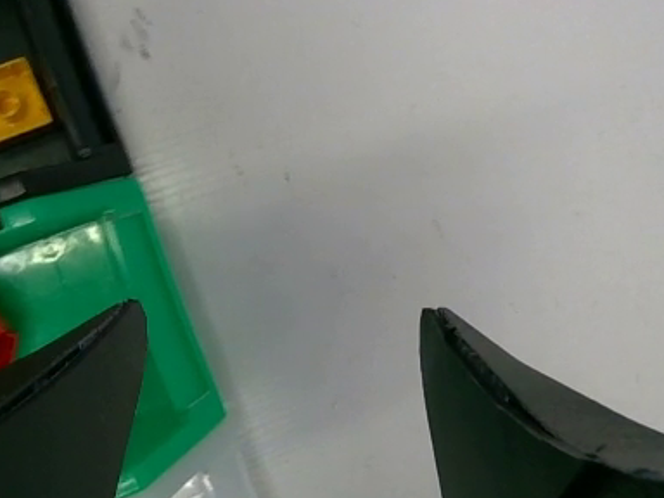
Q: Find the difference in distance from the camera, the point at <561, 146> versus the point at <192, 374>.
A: Approximately 89 mm
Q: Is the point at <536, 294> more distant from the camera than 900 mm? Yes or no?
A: No
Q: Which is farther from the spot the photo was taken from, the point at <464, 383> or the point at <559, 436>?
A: The point at <464, 383>
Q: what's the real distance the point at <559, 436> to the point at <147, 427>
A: Approximately 247 mm
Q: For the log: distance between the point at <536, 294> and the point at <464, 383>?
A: Approximately 297 mm
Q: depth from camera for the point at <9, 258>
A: Approximately 316 mm
